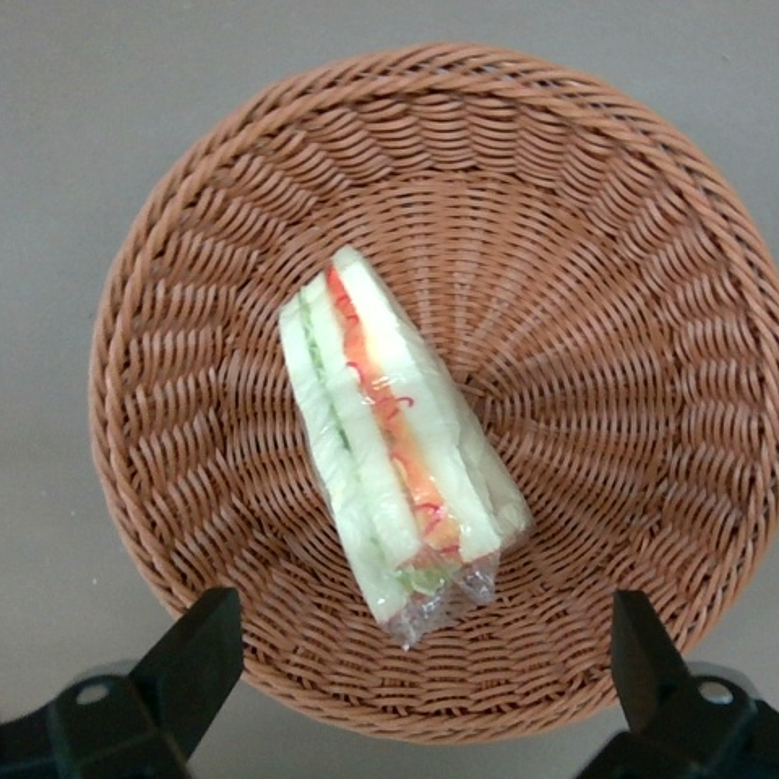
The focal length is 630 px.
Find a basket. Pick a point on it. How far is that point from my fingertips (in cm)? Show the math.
Where the fingertips would meet: pixel (431, 599), depth: about 16.3 cm
Basket: pixel (604, 374), depth: about 29.3 cm
Ahead = object depth - fingertip depth = 29.3 - 16.3 = 13.0 cm
Right of the fingertips: about 7.1 cm
Down from the fingertips: about -6.4 cm
Distance = sqrt(ahead^2 + right^2 + down^2) = sqrt(13.0^2 + 7.1^2 + (-6.4)^2) = 16.1 cm
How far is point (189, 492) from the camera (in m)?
0.287
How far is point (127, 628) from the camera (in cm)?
33.4
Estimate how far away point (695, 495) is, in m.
0.288
